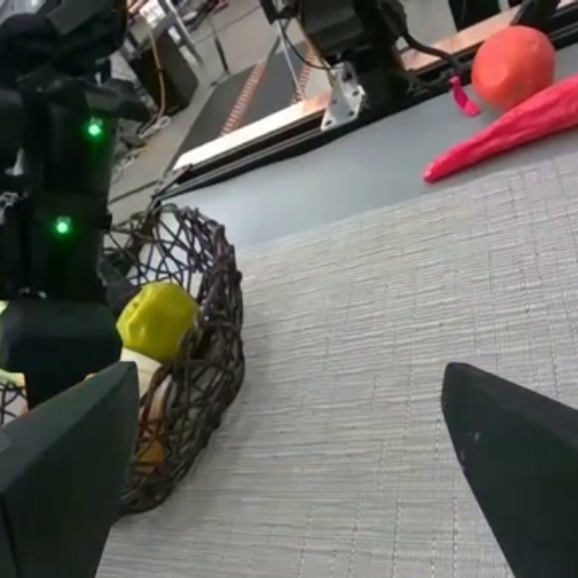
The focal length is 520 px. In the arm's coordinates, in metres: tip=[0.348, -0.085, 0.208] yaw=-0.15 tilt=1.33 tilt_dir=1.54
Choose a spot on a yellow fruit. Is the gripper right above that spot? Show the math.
Yellow fruit: pixel (158, 320)
Going straight down, the gripper lands: below the picture
Error right in the picture: about -0.162 m
Error up in the picture: about 0.270 m
Picture right, in the arm's axes = (cos(yaw), sin(yaw)) = (cos(-0.15), sin(-0.15)) = (0.989, -0.149)
Picture up, in the arm's axes = (-sin(yaw), cos(yaw)) = (0.149, 0.989)
Move = error right * picture right + error up * picture up = -0.162 * (0.989, -0.149) + 0.270 * (0.149, 0.989) = (-0.120, 0.291) m
Target = tip + move = (0.348, -0.085) + (-0.120, 0.291) = (0.228, 0.206) m
Length of the move = sqrt((-0.120)^2 + 0.291^2) = 0.315 m
Lined up (within 0.02 m)? 0.315 >= 0.02, so no
